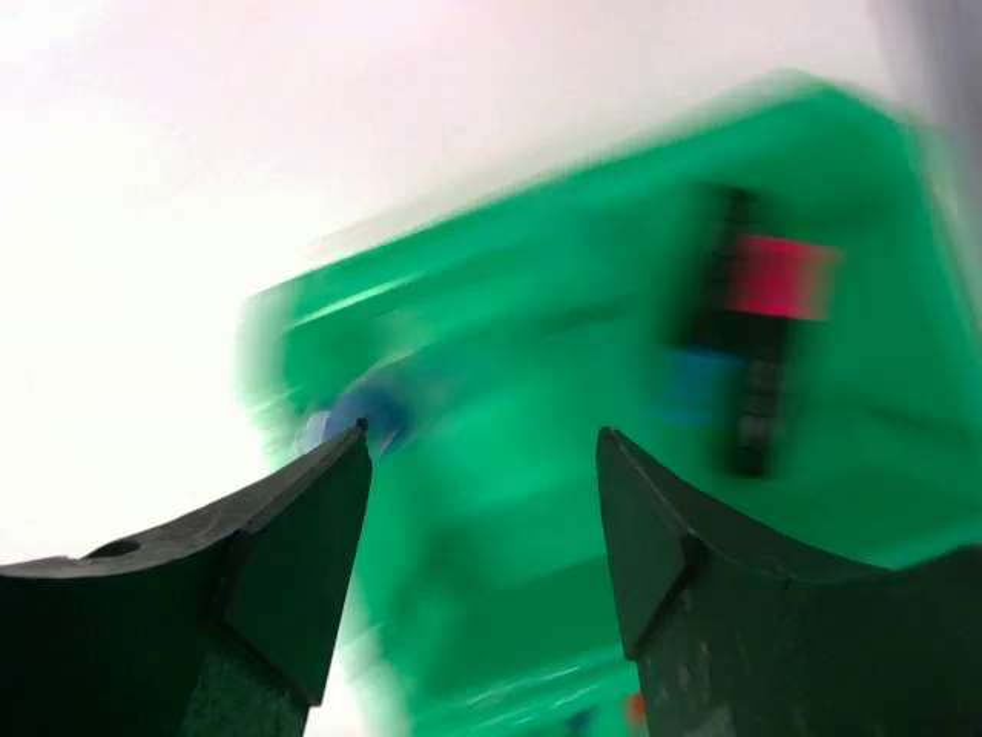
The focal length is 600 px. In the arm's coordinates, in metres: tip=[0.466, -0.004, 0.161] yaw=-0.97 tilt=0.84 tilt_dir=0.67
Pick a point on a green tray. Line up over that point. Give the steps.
Green tray: at (543, 295)
Going straight down, the gripper lands at: (515, 394)
Offset right in the image ≈ 0.013 m
Offset up in the image ≈ 0.046 m
Image right, in the arm's axes = (cos(yaw), sin(yaw)) = (cos(-0.97), sin(-0.97)) = (0.565, -0.825)
Image up, in the arm's axes = (-sin(yaw), cos(yaw)) = (0.825, 0.565)
Move = offset right × image right + offset up × image up = 0.013 × (0.565, -0.825) + 0.046 × (0.825, 0.565) = (0.045, 0.015) m
Goal = tip + move = (0.466, -0.004) + (0.045, 0.015) = (0.511, 0.011) m
Length of the move = √(0.045² + 0.015²) = 0.047 m
Lined up before moving (within 0.02 m)? 0.047 ≥ 0.02, so no
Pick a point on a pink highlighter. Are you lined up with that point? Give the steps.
Pink highlighter: at (778, 272)
Going straight down, the gripper lands at: (515, 394)
Offset right in the image ≈ 0.115 m
Offset up in the image ≈ 0.055 m
Image right, in the arm's axes = (cos(yaw), sin(yaw)) = (cos(-0.97), sin(-0.97)) = (0.565, -0.825)
Image up, in the arm's axes = (-sin(yaw), cos(yaw)) = (0.825, 0.565)
Move = offset right × image right + offset up × image up = 0.115 × (0.565, -0.825) + 0.055 × (0.825, 0.565) = (0.110, -0.064) m
Goal = tip + move = (0.466, -0.004) + (0.110, -0.064) = (0.576, -0.068) m
Length of the move = √(0.110² + (-0.064)²) = 0.127 m
Lined up (within 0.02 m)? 0.127 ≥ 0.02, so no
